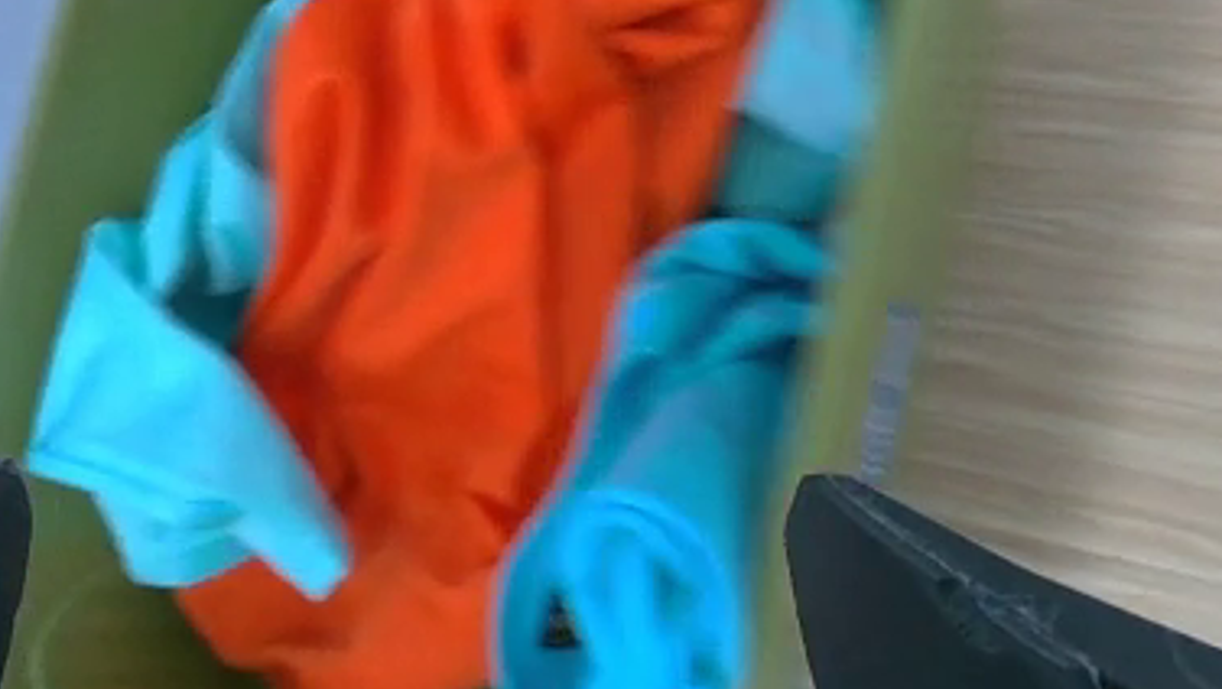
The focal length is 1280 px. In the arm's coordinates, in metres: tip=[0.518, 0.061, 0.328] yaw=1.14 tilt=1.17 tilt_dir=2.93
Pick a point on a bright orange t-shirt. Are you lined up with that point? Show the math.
Bright orange t-shirt: pixel (476, 206)
Where the gripper would land if it went straight down: (733, 565)
Error right in the image ≈ -0.081 m
Error up in the image ≈ 0.109 m
Image right, in the arm's axes = (cos(yaw), sin(yaw)) = (cos(1.14), sin(1.14)) = (0.418, 0.909)
Image up, in the arm's axes = (-sin(yaw), cos(yaw)) = (-0.909, 0.418)
Move = error right × image right + error up × image up = -0.081 × (0.418, 0.909) + 0.109 × (-0.909, 0.418) = (-0.133, -0.028) m
Goal = tip + move = (0.518, 0.061) + (-0.133, -0.028) = (0.385, 0.033) m
Distance to move = √((-0.133)² + (-0.028)²) = 0.136 m
Lined up (within 0.02 m)? 0.136 ≥ 0.02, so no
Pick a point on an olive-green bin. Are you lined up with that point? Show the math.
Olive-green bin: pixel (69, 173)
Where the gripper would land if it went straight down: (733, 565)
Error right in the image ≈ -0.209 m
Error up in the image ≈ 0.132 m
Image right, in the arm's axes = (cos(yaw), sin(yaw)) = (cos(1.14), sin(1.14)) = (0.418, 0.909)
Image up, in the arm's axes = (-sin(yaw), cos(yaw)) = (-0.909, 0.418)
Move = error right × image right + error up × image up = -0.209 × (0.418, 0.909) + 0.132 × (-0.909, 0.418) = (-0.207, -0.135) m
Goal = tip + move = (0.518, 0.061) + (-0.207, -0.135) = (0.311, -0.074) m
Distance to move = √((-0.207)² + (-0.135)²) = 0.247 m
Lined up (within 0.02 m)? 0.247 ≥ 0.02, so no
